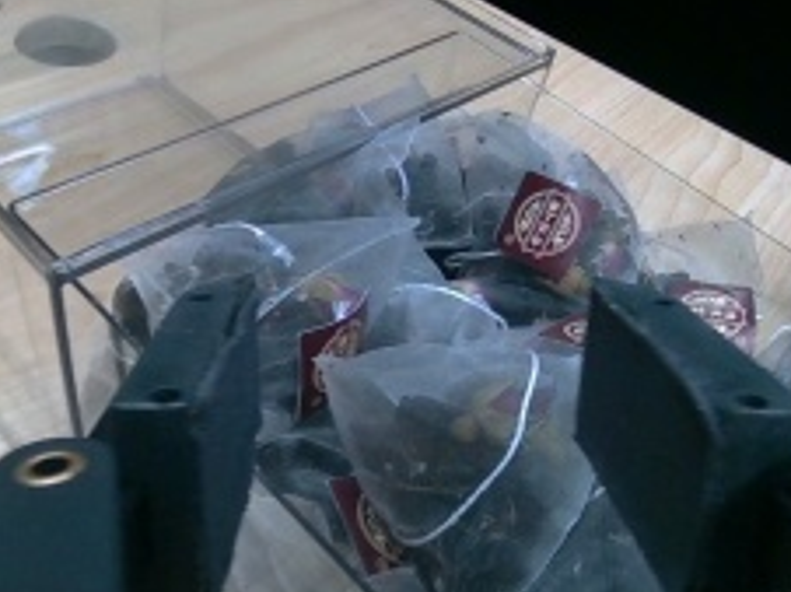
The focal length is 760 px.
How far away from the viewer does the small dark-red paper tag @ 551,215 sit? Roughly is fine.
The distance between the lens and the small dark-red paper tag @ 551,215 is 178 millimetres.
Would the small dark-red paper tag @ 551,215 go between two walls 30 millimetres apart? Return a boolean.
True
